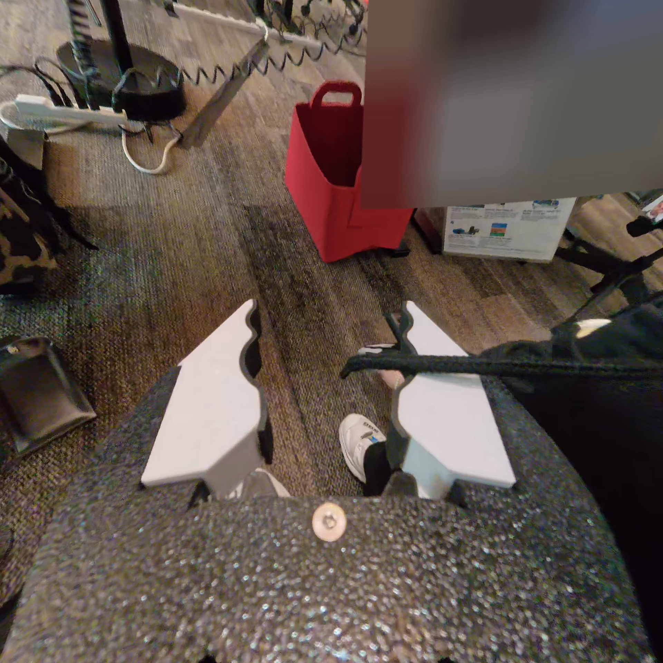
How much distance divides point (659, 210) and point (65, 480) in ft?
5.219

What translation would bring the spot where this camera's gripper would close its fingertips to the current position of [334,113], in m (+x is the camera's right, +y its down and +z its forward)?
(0.008, -0.685, 0.738)

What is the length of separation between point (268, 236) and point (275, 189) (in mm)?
250

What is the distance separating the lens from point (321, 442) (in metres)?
0.627

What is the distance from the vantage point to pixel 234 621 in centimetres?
4.0

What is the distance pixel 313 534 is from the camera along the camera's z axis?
1.92 inches

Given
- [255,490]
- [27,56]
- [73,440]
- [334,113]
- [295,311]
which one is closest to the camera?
[255,490]

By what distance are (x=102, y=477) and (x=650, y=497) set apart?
24.8 cm

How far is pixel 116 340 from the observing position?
0.603 meters

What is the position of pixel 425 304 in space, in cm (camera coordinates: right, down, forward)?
(32.1, -9.1, 95.0)

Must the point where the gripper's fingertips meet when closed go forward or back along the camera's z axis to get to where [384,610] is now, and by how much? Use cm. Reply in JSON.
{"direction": "back", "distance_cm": 11.2}

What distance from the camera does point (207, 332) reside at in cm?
67.2

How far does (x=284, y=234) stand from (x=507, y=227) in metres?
0.655

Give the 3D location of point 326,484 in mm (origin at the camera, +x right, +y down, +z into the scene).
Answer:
(-11, 324, 587)

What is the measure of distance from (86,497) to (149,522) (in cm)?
1.6

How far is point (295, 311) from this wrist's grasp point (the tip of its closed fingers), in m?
0.635

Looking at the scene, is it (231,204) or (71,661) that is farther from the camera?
(231,204)

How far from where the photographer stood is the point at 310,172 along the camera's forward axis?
0.747m

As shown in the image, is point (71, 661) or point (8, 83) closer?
point (71, 661)

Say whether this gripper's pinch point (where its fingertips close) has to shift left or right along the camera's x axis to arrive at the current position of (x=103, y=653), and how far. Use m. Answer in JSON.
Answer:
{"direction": "left", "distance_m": 0.030}

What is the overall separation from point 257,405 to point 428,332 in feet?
0.225

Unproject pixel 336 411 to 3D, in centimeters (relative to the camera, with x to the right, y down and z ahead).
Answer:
(1.1, 19.4, 67.2)

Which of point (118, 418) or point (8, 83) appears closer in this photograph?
point (118, 418)

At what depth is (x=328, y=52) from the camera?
1.886 meters

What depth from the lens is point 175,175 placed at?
2.965ft

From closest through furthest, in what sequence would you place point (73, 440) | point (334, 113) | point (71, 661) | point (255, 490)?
point (71, 661)
point (255, 490)
point (73, 440)
point (334, 113)

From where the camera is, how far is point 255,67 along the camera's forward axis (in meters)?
1.452
